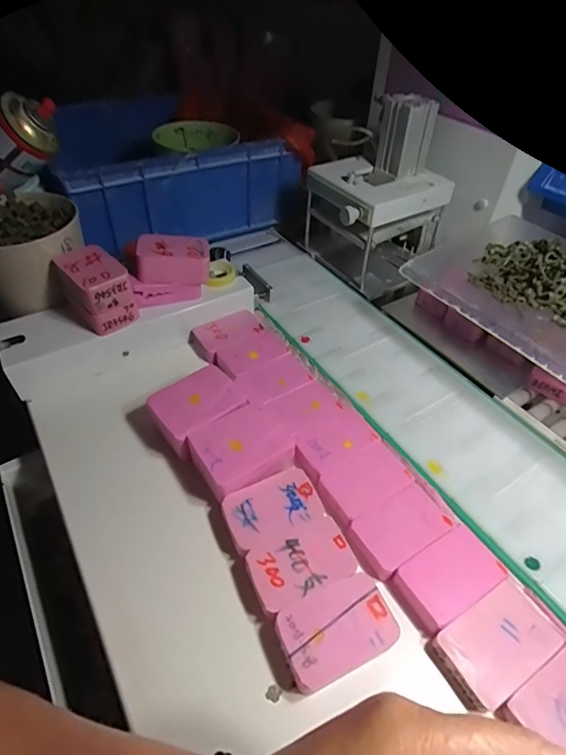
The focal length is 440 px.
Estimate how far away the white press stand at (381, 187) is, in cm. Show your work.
Edge pixels: (384, 95), (384, 296)
Actual size ≈ 24.5 cm
Size in the image = 296 − 95 = 201 px
Depth = focal length × actual size / size in the image = 440 × 24.5 / 201 = 53.6 cm
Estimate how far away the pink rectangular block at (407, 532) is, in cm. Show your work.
Edge pixels: (359, 558), (434, 499)
Actual size ≈ 7.1 cm
Size in the image = √((434 − 359)² + (558 − 499)²) = 95 px
Depth = focal length × actual size / size in the image = 440 × 7.1 / 95 = 32.9 cm
